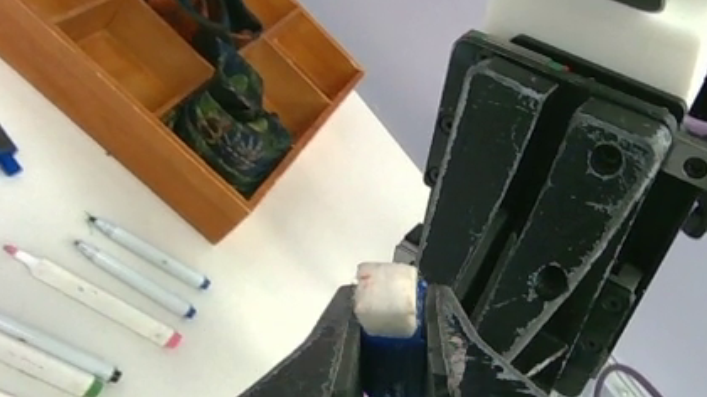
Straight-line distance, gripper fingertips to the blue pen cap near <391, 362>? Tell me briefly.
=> Roughly 0.031 metres.
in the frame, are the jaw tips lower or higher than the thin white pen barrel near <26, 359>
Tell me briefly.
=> The jaw tips are higher in the frame.
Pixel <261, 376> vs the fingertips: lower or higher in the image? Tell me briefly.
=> Pixel <261, 376> is lower in the image.
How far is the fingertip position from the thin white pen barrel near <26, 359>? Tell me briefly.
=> 0.280 metres in a straight line.
